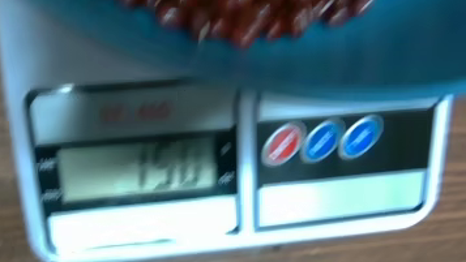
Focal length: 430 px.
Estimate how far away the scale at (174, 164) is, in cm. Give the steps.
True span ~ 15.2 cm
Edge pixels: (8, 116), (413, 224)
Apparent span = sqrt((413 - 8)**2 + (224 - 116)**2) = 419 px
Depth = focal length * true span / apparent span = 430 * 15.2 / 419 = 15.6 cm
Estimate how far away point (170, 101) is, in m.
0.138
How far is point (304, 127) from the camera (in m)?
0.147
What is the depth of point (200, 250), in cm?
15.6
